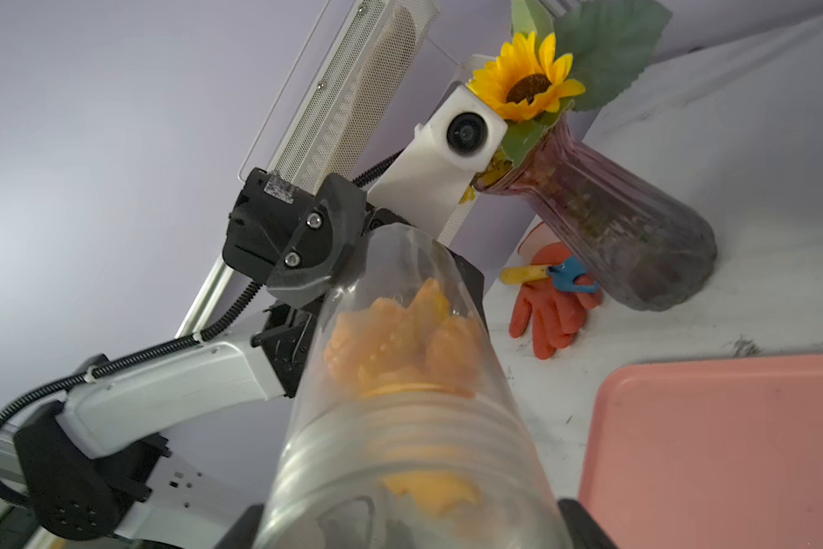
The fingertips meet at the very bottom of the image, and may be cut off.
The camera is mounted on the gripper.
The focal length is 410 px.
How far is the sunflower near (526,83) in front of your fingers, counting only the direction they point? 277 millimetres.
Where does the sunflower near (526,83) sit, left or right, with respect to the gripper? Looks like right.
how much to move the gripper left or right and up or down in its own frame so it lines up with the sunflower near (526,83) Go 85 millimetres to the right and 81 millimetres up.
